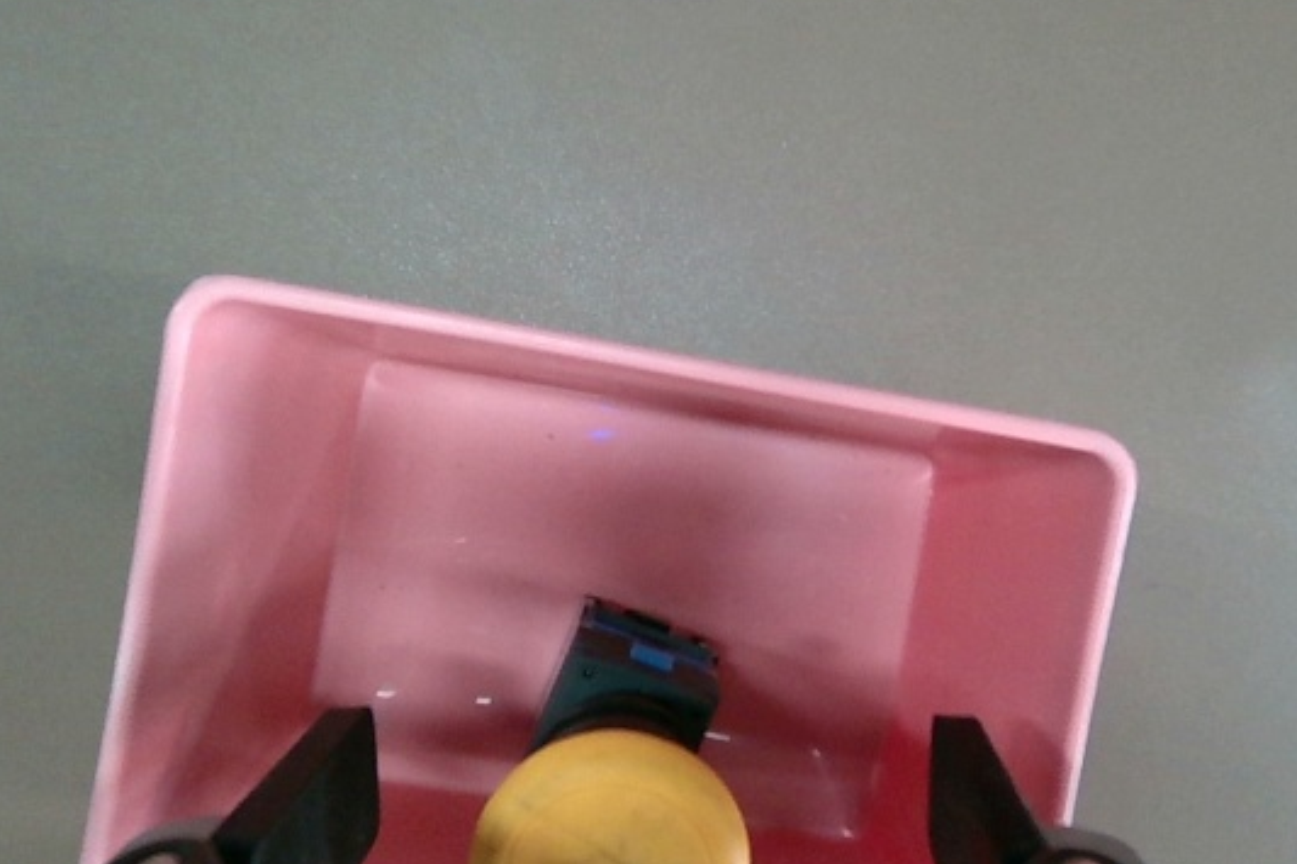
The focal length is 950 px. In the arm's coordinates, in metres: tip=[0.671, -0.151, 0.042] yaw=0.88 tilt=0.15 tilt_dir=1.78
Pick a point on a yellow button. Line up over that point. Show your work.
Yellow button: pixel (609, 857)
Going straight down, the gripper lands at: (662, 738)
Error right in the picture ≈ -0.009 m
Error up in the picture ≈ -0.003 m
Picture right, in the arm's axes = (cos(yaw), sin(yaw)) = (cos(0.88), sin(0.88)) = (0.637, 0.771)
Picture up, in the arm's axes = (-sin(yaw), cos(yaw)) = (-0.771, 0.637)
Move = error right · picture right + error up · picture up = -0.009 · (0.637, 0.771) + (-0.003) · (-0.771, 0.637) = (-0.003, -0.009) m
Goal = tip + move = (0.671, -0.151) + (-0.003, -0.009) = (0.668, -0.160) m
Length of the move = √((-0.003)² + (-0.009)²) = 0.009 m
Lined up to begin with (within 0.02 m)? 0.009 < 0.02, so yes
